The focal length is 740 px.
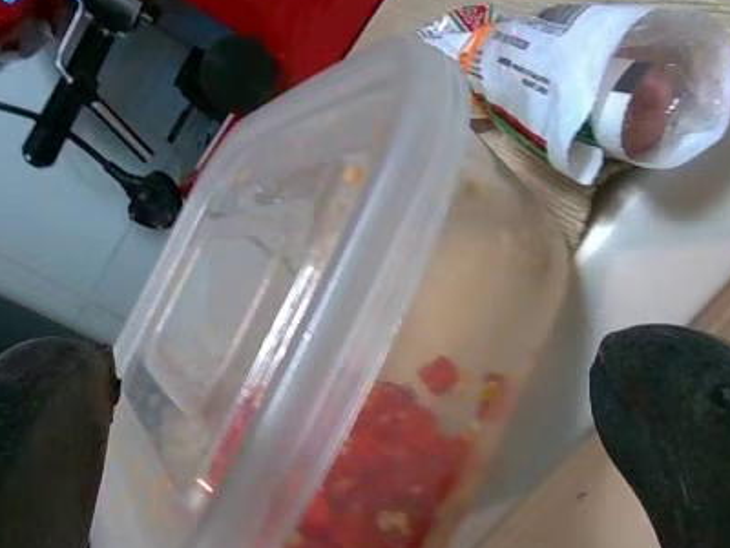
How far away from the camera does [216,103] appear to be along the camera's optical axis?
0.47 metres

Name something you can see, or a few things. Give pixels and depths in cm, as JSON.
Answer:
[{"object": "small printed packet", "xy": [590, 81], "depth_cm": 14.6}]

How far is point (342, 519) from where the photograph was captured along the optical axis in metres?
0.16

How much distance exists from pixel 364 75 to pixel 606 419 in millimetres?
87

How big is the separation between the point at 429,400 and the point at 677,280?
6.2 cm

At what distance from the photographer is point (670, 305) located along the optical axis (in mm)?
172

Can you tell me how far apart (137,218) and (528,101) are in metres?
0.47

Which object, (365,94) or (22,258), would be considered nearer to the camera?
(365,94)

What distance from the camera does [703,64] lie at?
0.15 meters

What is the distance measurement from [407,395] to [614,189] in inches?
2.52

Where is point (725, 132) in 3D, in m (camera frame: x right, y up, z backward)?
(0.074, 0.029, -0.157)

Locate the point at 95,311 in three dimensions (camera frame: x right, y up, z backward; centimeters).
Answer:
(-29.1, -4.0, -77.2)

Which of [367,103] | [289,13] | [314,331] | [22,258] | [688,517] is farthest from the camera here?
[22,258]

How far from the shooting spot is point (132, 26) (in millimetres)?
541

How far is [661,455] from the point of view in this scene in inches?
3.37

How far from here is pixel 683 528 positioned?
0.08 m

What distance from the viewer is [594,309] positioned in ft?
0.55

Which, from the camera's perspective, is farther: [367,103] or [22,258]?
[22,258]
